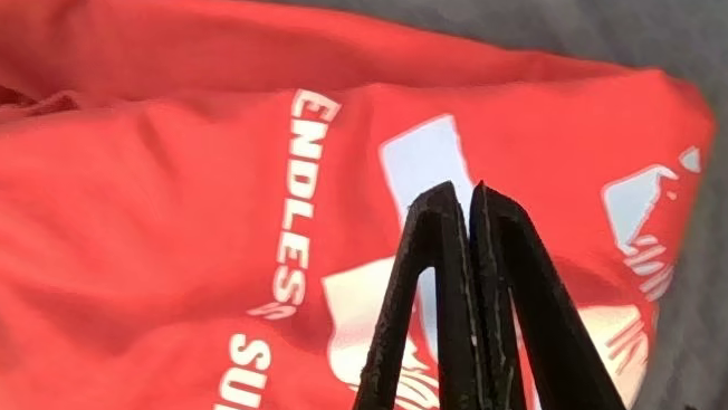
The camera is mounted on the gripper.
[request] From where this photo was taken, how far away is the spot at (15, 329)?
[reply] It's 21.9 centimetres away.
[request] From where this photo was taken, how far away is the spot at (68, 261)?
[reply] It's 21.2 centimetres away.
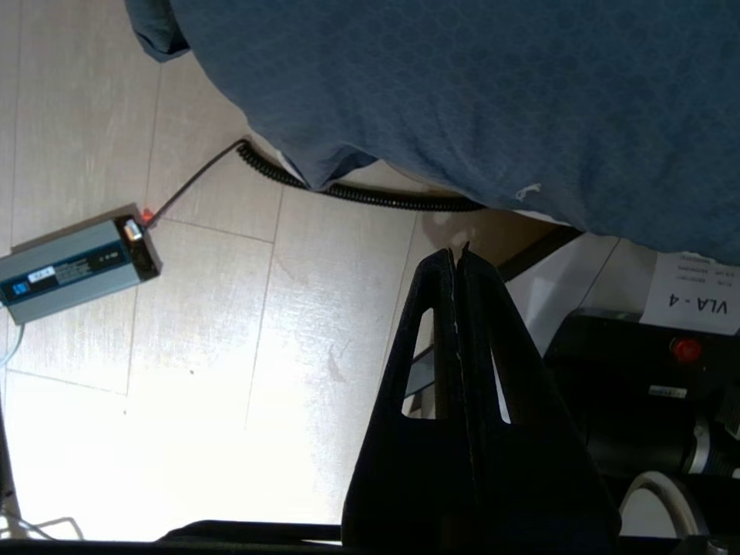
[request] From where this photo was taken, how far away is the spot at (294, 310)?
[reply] It's 75.9 centimetres away.
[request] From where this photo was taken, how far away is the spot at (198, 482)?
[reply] It's 88.6 centimetres away.
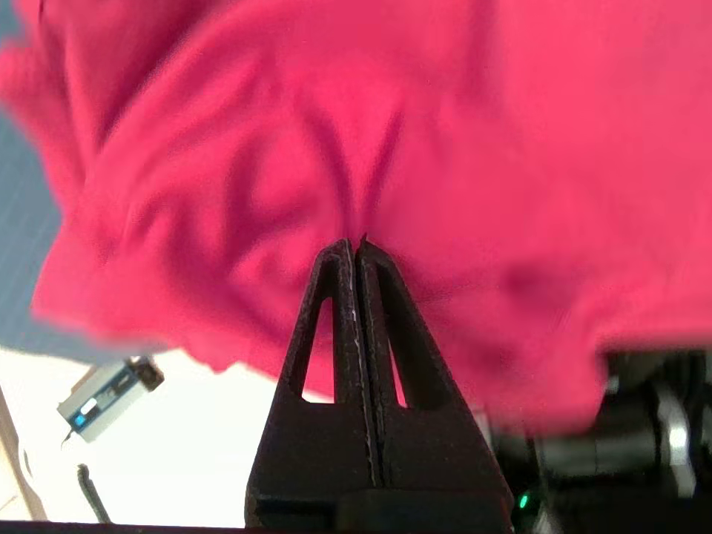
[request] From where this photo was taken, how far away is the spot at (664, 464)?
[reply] It's 55.1 centimetres away.
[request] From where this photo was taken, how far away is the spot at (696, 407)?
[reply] It's 54.7 centimetres away.
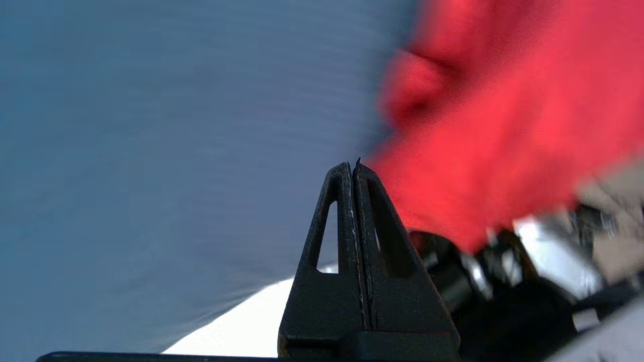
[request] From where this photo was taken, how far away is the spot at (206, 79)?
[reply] It's 23.4 centimetres away.
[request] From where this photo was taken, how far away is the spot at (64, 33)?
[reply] It's 21.3 centimetres away.
